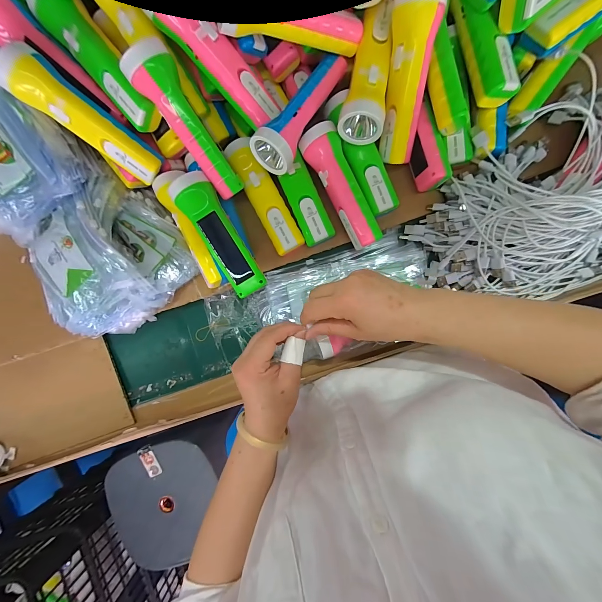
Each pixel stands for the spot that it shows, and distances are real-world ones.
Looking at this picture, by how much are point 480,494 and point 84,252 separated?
0.474m

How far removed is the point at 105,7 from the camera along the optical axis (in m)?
0.287

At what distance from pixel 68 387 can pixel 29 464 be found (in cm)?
13.3

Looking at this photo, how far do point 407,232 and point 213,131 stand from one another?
0.304 m

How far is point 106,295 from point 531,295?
588 millimetres

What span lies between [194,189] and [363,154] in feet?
0.730

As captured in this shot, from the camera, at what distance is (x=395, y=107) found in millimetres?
325

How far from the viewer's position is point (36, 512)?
0.961 meters

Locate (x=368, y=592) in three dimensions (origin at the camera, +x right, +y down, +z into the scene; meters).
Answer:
(0.042, 0.180, 0.166)

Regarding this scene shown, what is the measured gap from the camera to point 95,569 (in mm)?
707

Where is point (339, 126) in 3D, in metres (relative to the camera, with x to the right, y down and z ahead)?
(0.047, -0.211, 0.325)

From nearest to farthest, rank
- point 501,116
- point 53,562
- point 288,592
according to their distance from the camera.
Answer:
point 288,592 → point 501,116 → point 53,562

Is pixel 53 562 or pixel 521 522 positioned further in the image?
pixel 53 562

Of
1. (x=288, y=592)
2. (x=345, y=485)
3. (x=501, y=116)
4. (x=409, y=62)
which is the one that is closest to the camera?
(x=288, y=592)

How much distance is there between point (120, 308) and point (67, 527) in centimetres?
77.5

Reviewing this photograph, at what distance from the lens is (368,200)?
1.165 ft

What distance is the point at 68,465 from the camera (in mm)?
1071

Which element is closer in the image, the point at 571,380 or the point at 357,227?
the point at 571,380

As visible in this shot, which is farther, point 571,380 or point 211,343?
point 211,343

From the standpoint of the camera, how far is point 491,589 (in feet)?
0.478

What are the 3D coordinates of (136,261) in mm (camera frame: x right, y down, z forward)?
(-228, -54, 370)

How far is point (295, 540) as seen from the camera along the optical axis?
215mm

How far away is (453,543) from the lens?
0.548 feet
